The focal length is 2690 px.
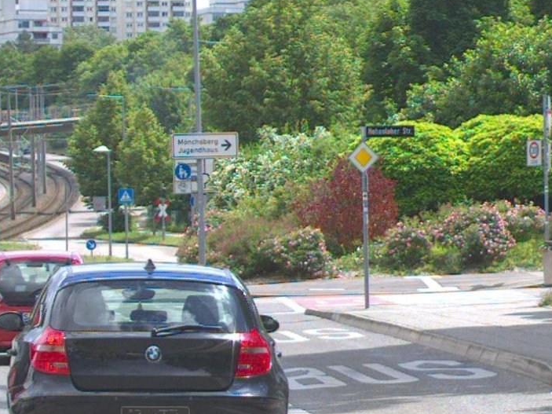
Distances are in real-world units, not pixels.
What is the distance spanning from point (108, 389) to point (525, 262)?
50454mm

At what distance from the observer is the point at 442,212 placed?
251ft

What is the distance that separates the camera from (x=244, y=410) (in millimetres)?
15457

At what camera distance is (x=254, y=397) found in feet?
50.9

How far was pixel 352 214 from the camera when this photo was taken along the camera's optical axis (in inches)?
2651

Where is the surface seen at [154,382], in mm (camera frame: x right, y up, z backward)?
(-696, -1002, -15446)

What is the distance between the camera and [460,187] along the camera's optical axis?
75.8 metres

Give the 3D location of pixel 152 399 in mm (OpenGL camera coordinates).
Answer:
(-705, -1093, -15391)

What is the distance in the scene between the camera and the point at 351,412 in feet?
81.0

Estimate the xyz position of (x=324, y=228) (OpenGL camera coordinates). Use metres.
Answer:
(1.23, -0.53, -68.07)

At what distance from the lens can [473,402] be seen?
2505 centimetres

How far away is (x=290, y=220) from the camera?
72.1m

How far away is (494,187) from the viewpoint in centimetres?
7614

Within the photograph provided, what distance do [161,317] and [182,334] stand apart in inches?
69.9

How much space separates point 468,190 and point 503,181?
1026 mm
